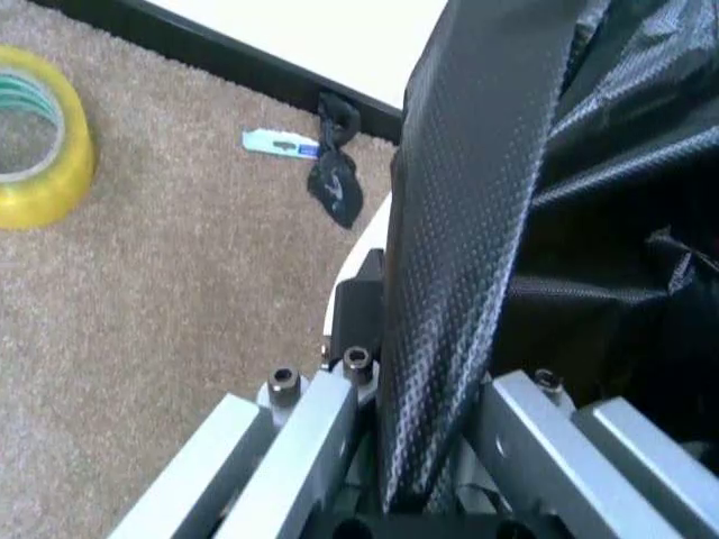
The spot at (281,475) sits 6.4cm from the camera.
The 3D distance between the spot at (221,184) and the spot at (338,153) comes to 16.5cm.
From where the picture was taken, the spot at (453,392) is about 8.0cm away.
